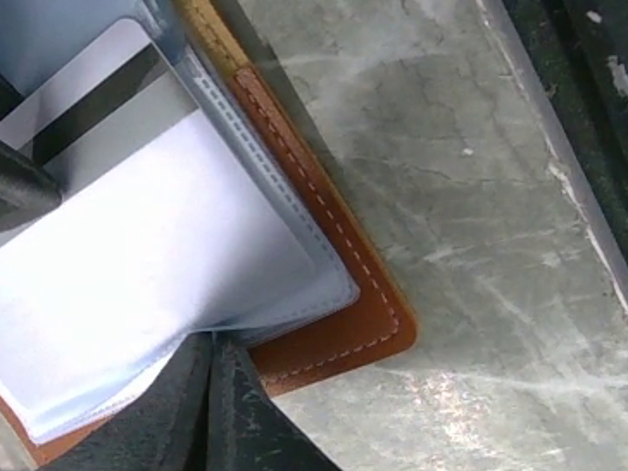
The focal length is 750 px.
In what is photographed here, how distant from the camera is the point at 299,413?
154mm

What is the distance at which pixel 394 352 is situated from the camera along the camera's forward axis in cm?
13.9

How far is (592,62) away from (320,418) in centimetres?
8.5

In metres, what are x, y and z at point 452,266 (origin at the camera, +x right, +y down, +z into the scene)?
(0.024, 0.005, 0.130)

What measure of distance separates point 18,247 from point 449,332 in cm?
8.6

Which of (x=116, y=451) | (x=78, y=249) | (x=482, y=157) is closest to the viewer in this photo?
(x=116, y=451)

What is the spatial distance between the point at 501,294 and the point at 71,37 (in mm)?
86

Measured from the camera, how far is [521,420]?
5.45 inches

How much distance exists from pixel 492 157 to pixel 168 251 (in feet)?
0.199

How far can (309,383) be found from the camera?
0.486 ft

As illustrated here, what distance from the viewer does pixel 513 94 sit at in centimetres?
11.6

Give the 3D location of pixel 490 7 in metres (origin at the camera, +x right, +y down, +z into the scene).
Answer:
(0.025, -0.033, 0.112)

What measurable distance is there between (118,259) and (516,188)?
74 mm

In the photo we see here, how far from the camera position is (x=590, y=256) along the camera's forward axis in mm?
123

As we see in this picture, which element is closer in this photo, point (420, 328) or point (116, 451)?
point (116, 451)

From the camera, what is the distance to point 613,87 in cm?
11.1

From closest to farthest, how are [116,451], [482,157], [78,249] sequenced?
[116,451], [482,157], [78,249]

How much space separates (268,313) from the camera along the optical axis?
14.1 centimetres

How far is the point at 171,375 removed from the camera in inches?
4.44

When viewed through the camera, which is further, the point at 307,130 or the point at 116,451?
the point at 307,130

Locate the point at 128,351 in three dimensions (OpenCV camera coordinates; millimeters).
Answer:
(-39, 24, 152)

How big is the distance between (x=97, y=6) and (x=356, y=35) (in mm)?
43
